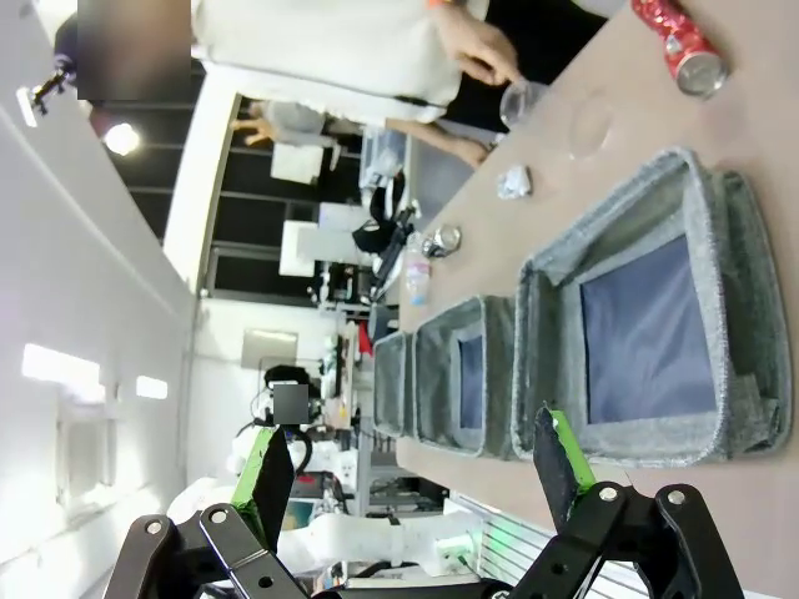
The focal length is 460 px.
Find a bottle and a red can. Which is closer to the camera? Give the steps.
Bottle: pixel (417, 267), depth ≈ 104.8 cm
Red can: pixel (697, 68), depth ≈ 28.5 cm
Compare the depths: 28.5 < 104.8
Answer: red can
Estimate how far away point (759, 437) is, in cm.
23.1
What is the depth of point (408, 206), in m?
1.875
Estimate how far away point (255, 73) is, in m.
0.733
